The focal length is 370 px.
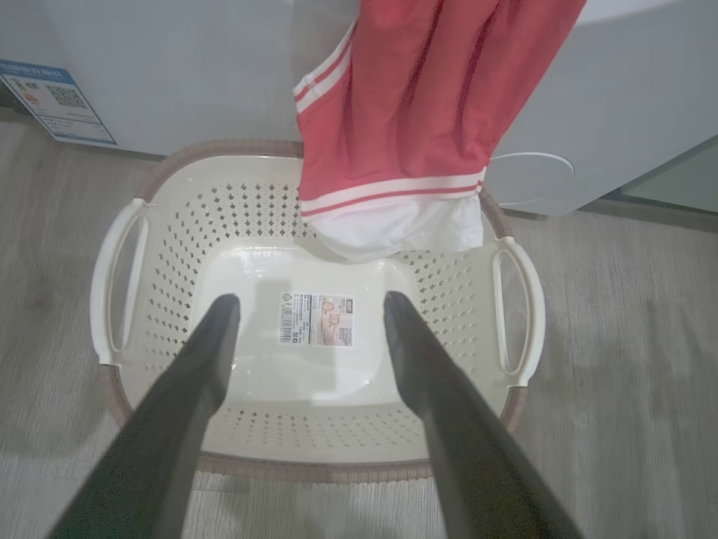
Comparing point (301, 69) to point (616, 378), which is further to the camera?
point (616, 378)

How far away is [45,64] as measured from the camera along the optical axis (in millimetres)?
278

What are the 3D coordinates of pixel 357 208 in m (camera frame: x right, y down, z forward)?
(-0.002, -0.051, 0.307)

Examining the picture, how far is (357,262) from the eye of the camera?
445 mm

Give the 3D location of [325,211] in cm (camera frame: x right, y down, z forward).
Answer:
(-2.7, -4.7, 30.0)

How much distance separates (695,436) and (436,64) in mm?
588

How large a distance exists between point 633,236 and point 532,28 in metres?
0.48

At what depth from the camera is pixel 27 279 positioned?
369 mm

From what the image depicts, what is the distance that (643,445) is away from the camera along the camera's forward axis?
470 millimetres

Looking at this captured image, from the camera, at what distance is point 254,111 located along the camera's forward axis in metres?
0.33

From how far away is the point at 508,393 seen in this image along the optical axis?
0.929 feet

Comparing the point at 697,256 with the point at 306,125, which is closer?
the point at 306,125

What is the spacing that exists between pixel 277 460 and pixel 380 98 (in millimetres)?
245

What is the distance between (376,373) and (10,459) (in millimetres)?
391

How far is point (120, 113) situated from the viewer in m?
0.34

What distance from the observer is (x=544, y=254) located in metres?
0.52

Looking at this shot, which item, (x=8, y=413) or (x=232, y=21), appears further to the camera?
(x=8, y=413)

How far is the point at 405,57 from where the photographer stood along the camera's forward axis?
21.3cm

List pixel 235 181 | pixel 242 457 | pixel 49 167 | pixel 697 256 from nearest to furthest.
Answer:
pixel 242 457 → pixel 235 181 → pixel 49 167 → pixel 697 256

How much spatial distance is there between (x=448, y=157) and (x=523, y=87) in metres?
0.06

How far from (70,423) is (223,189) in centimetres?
28.9

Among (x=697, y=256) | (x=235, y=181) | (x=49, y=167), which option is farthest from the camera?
(x=697, y=256)

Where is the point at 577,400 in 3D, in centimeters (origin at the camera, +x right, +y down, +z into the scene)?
(27.0, 16.3, 46.7)
